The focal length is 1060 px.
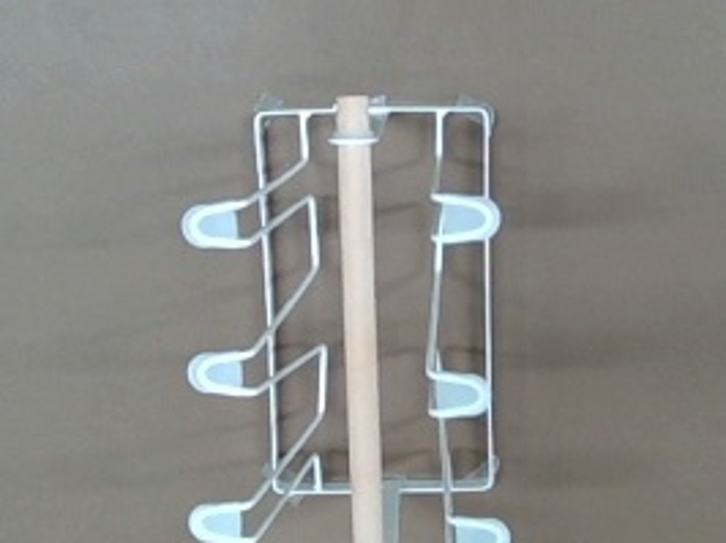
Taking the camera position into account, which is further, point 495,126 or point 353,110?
point 495,126

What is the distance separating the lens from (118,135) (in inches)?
24.07

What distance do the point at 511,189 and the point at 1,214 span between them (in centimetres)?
29.6

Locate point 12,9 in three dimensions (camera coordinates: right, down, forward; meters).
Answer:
(-0.196, -0.147, 0.600)

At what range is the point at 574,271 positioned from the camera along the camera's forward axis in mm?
612

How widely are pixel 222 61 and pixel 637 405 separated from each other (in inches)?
12.40

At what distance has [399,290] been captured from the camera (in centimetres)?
61.9

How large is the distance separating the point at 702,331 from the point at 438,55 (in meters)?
0.224

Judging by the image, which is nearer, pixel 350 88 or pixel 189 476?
pixel 350 88

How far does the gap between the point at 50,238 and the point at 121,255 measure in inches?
1.66

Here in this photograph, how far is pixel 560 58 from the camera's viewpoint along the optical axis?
587 mm

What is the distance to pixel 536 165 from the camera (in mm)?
600

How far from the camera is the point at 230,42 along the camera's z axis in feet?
1.956

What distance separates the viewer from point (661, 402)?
0.626 m

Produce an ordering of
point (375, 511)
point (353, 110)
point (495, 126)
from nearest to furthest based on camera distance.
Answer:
point (353, 110) < point (375, 511) < point (495, 126)

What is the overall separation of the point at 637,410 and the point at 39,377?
0.358 meters

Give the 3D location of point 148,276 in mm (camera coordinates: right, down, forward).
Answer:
(-124, 3, 628)

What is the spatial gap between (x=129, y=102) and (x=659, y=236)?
313 mm

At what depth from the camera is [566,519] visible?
2.115 ft

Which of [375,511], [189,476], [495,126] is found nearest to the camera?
[375,511]

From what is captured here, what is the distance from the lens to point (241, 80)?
60.0cm

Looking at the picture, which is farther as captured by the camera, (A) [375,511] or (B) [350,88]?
(B) [350,88]

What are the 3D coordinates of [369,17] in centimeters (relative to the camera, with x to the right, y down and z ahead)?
(0.4, -14.2, 58.9)
